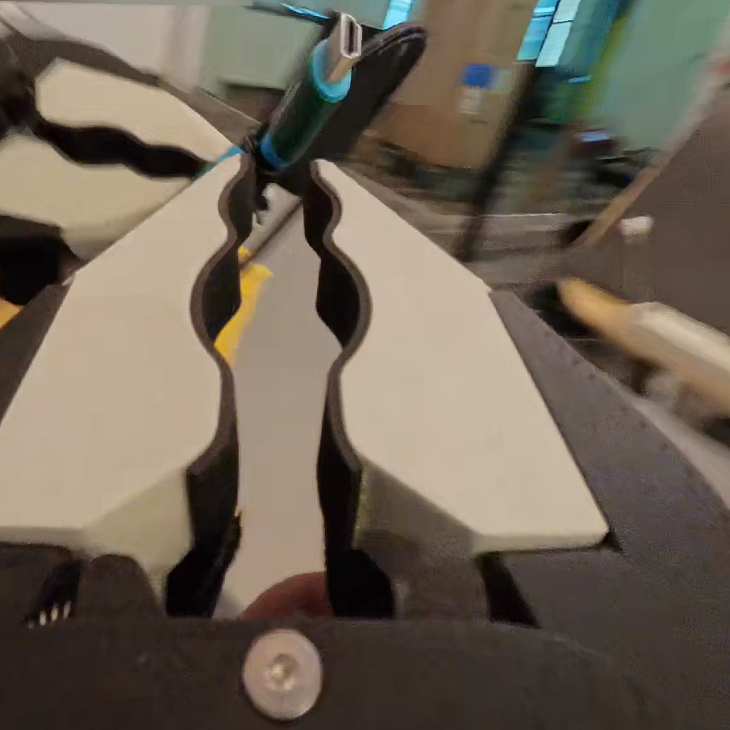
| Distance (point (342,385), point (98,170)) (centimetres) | 13.4 |
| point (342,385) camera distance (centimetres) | 8.2 |
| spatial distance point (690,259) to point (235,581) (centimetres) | 37.9 |
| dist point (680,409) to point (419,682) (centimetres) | 255.9 |
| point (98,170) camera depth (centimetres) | 17.5 |
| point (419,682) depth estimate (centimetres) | 5.6 |
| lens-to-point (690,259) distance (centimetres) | 49.4 |
